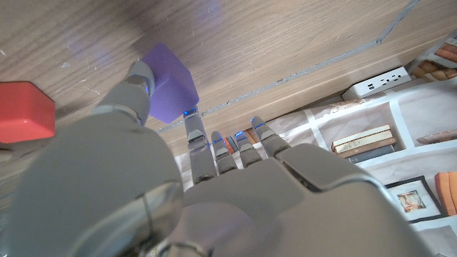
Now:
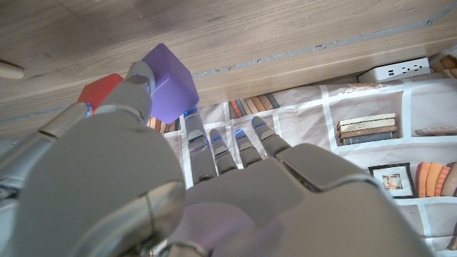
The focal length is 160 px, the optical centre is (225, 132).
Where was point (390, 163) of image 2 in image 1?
[401, 179]
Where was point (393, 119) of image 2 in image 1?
[388, 131]
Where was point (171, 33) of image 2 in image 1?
hidden
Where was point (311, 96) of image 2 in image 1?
[298, 122]
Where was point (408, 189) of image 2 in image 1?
[432, 207]
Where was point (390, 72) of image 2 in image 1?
[370, 86]
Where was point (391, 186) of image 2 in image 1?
[412, 206]
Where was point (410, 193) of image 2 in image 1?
[437, 212]
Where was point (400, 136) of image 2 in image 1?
[403, 148]
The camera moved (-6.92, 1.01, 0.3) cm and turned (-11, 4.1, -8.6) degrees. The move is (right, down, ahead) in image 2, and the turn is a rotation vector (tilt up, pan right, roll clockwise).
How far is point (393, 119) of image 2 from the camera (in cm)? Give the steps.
Same point in image 1: (388, 131)
Lens distortion: small
Corrected for the turn = (388, 131) rotated by (11, -4.1, 8.6) degrees = (368, 123)
Parallax in x = 368 - 393 = -25 px
Pixels from centre = 368 - 225 = 143 px
Depth = (focal length * move right - pixels from centre * move ahead) / parallax = (160 * (-6.92) - 143 * 0.3) / (-25) = (-1107.2 - 42.9) / (-25) = -1150.1 / (-25) = 46.0 cm
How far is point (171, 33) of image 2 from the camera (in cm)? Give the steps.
Same point in image 1: hidden, so can't triangulate
Depth by eye ~ 20.4 cm
